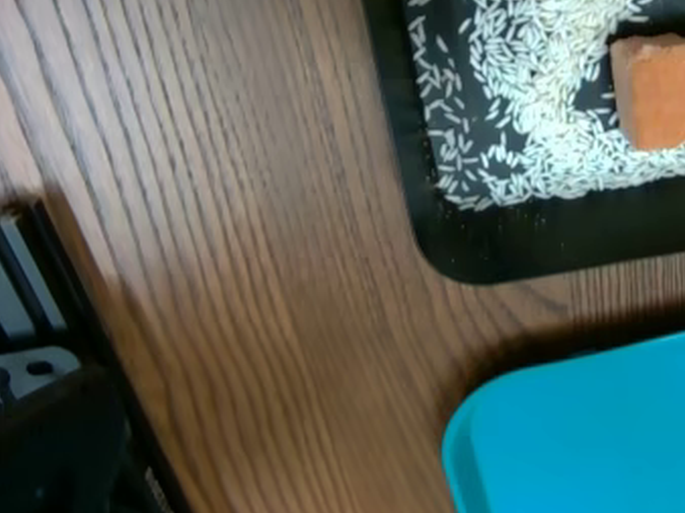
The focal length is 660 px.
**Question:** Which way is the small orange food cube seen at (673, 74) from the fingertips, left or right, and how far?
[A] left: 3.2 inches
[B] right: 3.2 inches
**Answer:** [B] right: 3.2 inches

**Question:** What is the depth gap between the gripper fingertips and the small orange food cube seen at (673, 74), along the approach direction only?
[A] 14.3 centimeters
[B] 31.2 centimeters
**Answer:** [A] 14.3 centimeters

